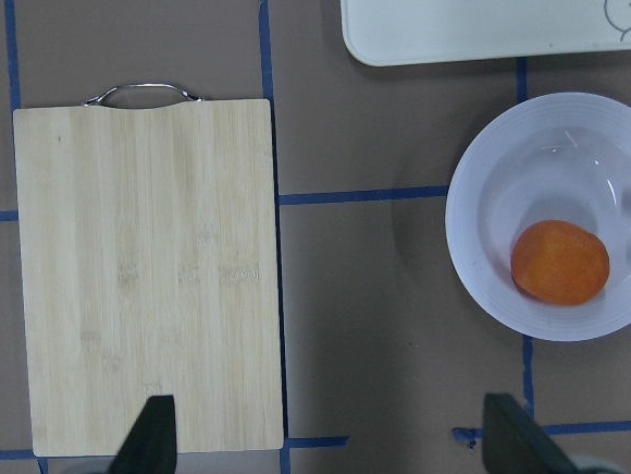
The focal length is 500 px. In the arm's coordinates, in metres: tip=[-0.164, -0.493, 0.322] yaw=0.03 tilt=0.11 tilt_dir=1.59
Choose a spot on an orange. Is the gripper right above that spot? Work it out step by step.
Orange: at (559, 262)
Going straight down, the gripper lands at: (301, 284)
Offset right in the image ~ 0.216 m
Offset up in the image ~ 0.023 m
Image right, in the arm's axes = (cos(yaw), sin(yaw)) = (cos(0.03), sin(0.03)) = (1.000, 0.030)
Image up, in the arm's axes = (-sin(yaw), cos(yaw)) = (-0.030, 1.000)
Move = offset right * image right + offset up * image up = 0.216 * (1.000, 0.030) + 0.023 * (-0.030, 1.000) = (0.215, 0.029) m
New position = tip + move = (-0.164, -0.493) + (0.215, 0.029) = (0.051, -0.464) m
Length of the move = sqrt(0.215**2 + 0.029**2) = 0.217 m
Lined up (within 0.02 m)? 0.217 >= 0.02, so no
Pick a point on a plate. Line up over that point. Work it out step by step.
Plate: at (552, 159)
Going straight down, the gripper lands at: (301, 284)
Offset right in the image ~ 0.237 m
Offset up in the image ~ 0.114 m
Image right, in the arm's axes = (cos(yaw), sin(yaw)) = (cos(0.03), sin(0.03)) = (1.000, 0.030)
Image up, in the arm's axes = (-sin(yaw), cos(yaw)) = (-0.030, 1.000)
Move = offset right * image right + offset up * image up = 0.237 * (1.000, 0.030) + 0.114 * (-0.030, 1.000) = (0.234, 0.121) m
New position = tip + move = (-0.164, -0.493) + (0.234, 0.121) = (0.070, -0.372) m
Length of the move = sqrt(0.234**2 + 0.121**2) = 0.263 m
Lined up already (within 0.02 m)? 0.263 >= 0.02, so no
